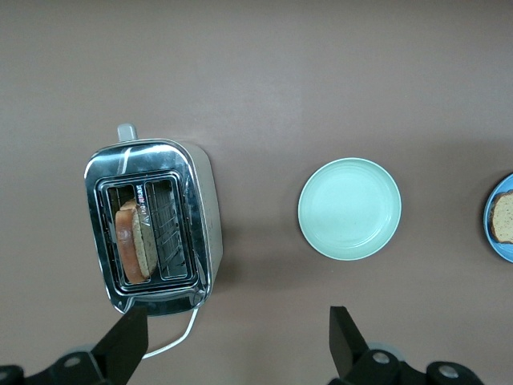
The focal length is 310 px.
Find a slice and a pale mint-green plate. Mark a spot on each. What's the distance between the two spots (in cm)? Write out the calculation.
Slice: at (501, 216), depth: about 60.0 cm
Pale mint-green plate: at (349, 200), depth: about 60.2 cm
Difference in the image plane: about 29.8 cm
Depth difference = 60.2 - 60.0 = 0.2 cm
Straight-line distance = sqrt(difference in the image plane^2 + depth difference^2) = sqrt(29.8^2 + 0.2^2) = 29.8 cm
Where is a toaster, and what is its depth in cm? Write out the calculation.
Position in the image: (164, 174)
Opposite edges: (142, 139), (171, 313)
Apparent span = sqrt((171 - 142)^2 + (313 - 139)^2) = 176 px
Physical span: about 24.5 cm
Distance from the camera = focal length * physical span / apparent span = 310 * 24.5 / 176 = 43.2 cm
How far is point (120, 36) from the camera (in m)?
0.56
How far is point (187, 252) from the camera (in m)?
0.43
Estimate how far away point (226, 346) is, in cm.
64.3
